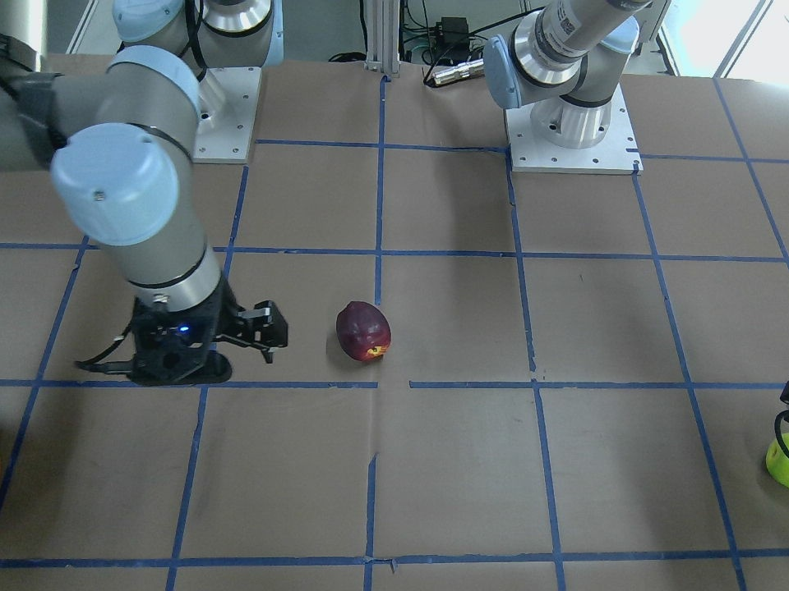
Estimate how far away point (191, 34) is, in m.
0.911
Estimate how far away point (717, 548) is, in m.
0.762
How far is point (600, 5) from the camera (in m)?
0.704
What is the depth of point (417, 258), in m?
0.967
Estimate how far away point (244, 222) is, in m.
0.988
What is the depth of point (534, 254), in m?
0.985
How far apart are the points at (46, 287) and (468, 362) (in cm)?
67.7
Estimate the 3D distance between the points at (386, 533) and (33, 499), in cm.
46.4
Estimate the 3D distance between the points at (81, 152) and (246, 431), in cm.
50.6
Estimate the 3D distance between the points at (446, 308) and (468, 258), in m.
0.108
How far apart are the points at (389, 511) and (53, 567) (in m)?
0.422
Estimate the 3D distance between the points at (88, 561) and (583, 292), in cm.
79.9
